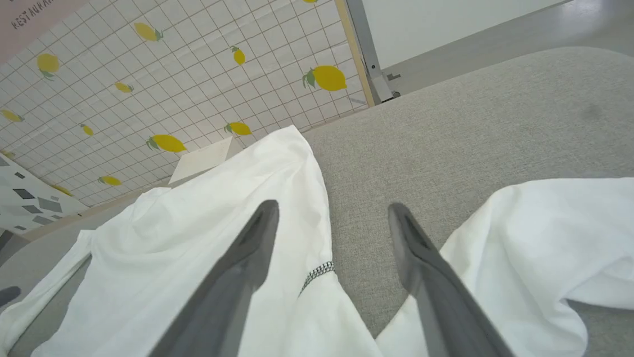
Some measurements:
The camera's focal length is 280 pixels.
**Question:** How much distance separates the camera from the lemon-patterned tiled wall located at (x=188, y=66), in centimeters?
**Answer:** Roughly 78.1 centimeters from the viewpoint.

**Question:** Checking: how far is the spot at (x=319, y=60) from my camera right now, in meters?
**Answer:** About 0.768 meters.

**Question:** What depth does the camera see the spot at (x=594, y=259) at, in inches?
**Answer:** 5.7 inches from the camera.

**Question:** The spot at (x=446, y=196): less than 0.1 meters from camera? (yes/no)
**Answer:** No

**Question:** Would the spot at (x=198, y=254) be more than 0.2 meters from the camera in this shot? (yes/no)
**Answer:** Yes

